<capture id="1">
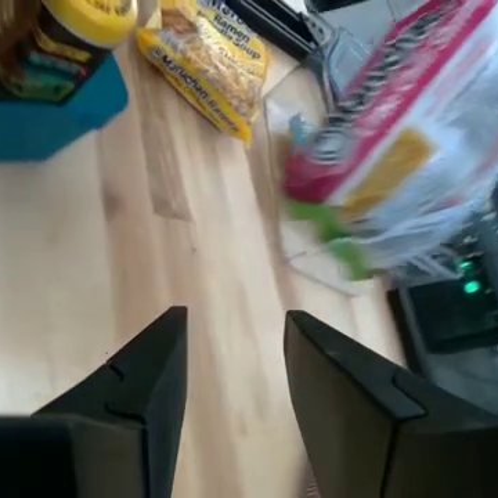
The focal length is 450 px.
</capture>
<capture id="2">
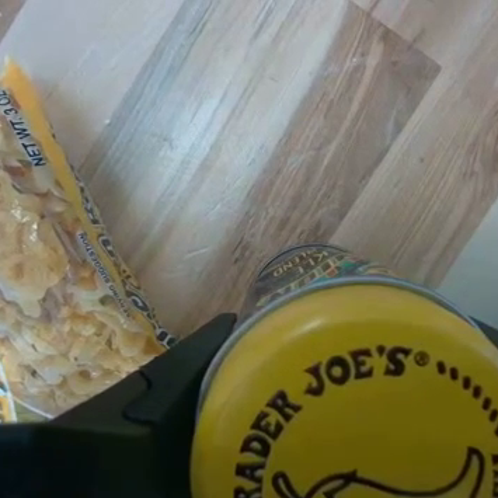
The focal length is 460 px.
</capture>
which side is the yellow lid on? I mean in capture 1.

left

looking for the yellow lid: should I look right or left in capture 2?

right

